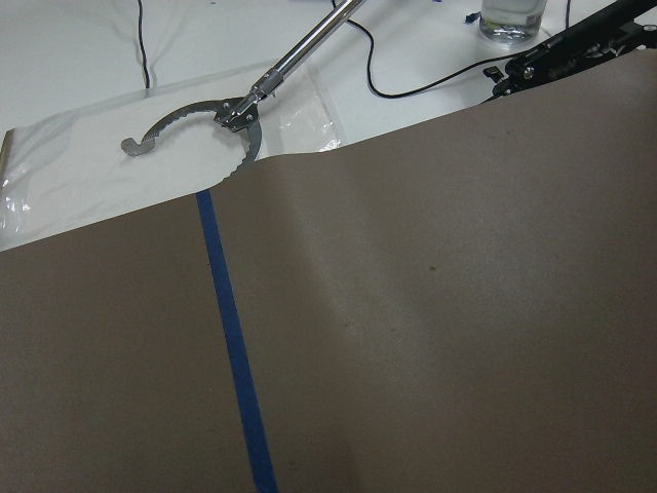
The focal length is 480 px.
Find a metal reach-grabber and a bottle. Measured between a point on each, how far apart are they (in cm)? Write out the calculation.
Metal reach-grabber: pixel (236, 115), depth: about 50.5 cm
Bottle: pixel (509, 21), depth: about 54.0 cm
Gap in the image plane: about 32.4 cm
Depth gap = 54.0 - 50.5 = 3.5 cm
Straight-line distance = sqrt(gap in the image plane^2 + depth gap^2) = sqrt(32.4^2 + 3.5^2) = 32.6 cm
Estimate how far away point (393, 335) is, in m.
0.260
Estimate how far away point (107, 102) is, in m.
0.582
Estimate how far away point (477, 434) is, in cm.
22.7
